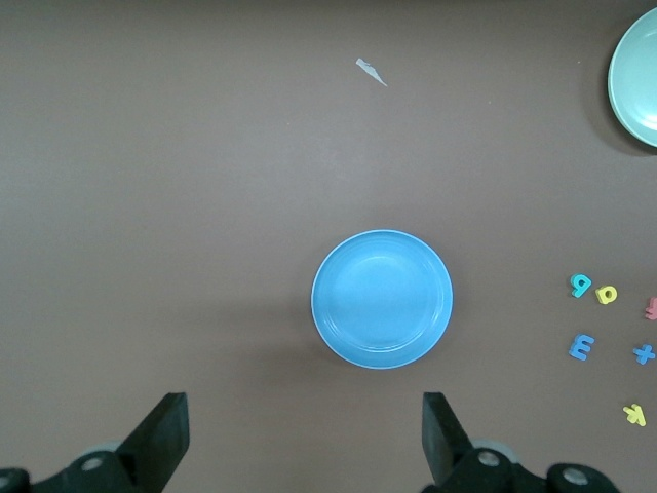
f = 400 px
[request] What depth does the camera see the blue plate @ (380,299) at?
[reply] About 571mm
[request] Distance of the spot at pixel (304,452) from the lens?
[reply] About 593mm
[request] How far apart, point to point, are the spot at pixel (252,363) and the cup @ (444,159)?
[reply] I can't see the cup here.
